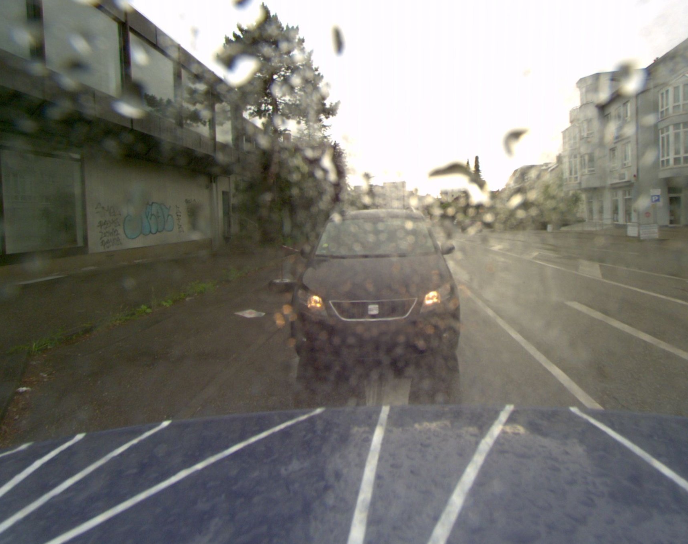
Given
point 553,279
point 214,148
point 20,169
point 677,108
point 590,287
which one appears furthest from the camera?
point 677,108

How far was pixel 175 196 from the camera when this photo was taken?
1492 cm

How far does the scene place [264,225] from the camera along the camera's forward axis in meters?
19.6

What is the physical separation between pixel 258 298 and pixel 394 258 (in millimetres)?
4100

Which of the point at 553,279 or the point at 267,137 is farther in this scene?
the point at 267,137

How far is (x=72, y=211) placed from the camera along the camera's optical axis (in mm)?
12502

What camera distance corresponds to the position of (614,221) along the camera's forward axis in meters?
25.5

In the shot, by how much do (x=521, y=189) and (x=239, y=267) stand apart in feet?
219

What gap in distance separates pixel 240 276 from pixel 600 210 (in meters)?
30.4

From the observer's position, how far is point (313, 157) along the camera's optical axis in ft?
94.0

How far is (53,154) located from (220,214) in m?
7.09

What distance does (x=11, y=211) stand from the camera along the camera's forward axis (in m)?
10.7

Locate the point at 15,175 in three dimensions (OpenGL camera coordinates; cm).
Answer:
(-871, 268, -1072)

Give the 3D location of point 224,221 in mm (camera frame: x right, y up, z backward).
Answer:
(-5706, 2579, -18534)

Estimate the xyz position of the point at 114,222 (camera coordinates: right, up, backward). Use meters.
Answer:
(-6.83, 1.59, -11.91)

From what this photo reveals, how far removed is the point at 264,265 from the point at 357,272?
9.38 meters

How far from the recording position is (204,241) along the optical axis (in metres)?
17.3

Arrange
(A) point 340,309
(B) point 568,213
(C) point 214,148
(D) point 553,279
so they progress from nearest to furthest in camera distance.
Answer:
1. (A) point 340,309
2. (D) point 553,279
3. (C) point 214,148
4. (B) point 568,213

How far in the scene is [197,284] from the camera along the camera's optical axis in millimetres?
9533

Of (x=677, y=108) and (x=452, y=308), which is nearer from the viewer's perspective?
(x=452, y=308)

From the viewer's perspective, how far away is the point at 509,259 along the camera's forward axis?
501 inches

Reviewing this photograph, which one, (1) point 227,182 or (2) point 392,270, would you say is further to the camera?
(1) point 227,182

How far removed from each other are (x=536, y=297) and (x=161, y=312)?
7029 millimetres
